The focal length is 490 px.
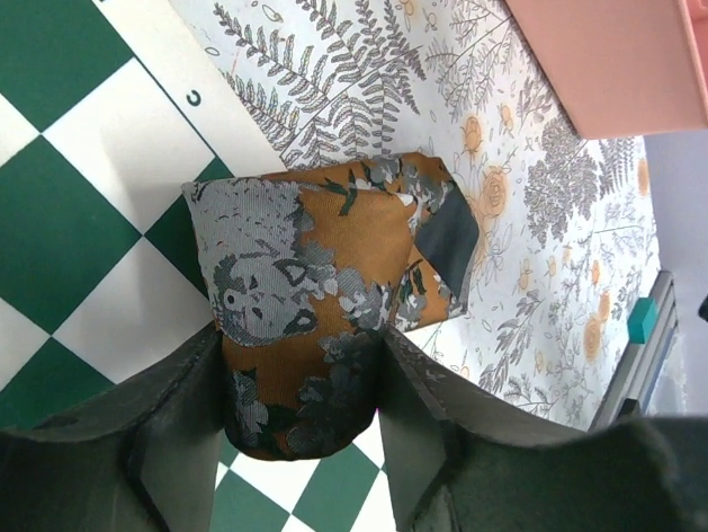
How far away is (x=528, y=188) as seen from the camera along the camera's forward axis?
0.333 metres

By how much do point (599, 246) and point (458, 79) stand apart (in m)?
0.245

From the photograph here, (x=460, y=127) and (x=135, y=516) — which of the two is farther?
(x=460, y=127)

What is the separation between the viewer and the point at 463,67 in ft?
0.888

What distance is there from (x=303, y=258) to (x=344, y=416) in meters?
0.040

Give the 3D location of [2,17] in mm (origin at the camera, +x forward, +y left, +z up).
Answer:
(110, 86, 61)

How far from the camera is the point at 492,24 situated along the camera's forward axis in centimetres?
29.5

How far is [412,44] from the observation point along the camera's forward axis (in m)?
0.237

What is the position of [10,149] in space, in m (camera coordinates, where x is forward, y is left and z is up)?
(0.112, 0.085, 0.029)

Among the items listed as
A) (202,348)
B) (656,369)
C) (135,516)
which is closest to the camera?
(135,516)

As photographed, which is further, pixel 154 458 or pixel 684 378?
pixel 684 378

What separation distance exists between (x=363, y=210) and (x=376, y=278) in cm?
1.7

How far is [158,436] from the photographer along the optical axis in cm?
7.1

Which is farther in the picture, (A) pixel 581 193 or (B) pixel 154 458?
(A) pixel 581 193

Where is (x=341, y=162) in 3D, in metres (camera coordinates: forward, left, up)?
(0.201, 0.006, 0.043)

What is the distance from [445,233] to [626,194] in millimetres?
349

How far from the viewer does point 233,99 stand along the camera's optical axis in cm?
16.0

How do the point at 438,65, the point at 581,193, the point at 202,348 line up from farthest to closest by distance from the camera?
1. the point at 581,193
2. the point at 438,65
3. the point at 202,348

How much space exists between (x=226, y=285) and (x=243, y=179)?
0.99 inches

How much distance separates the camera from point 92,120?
126mm

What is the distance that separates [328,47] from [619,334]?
0.421m

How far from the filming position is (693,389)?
0.703 meters

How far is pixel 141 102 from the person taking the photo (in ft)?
0.447
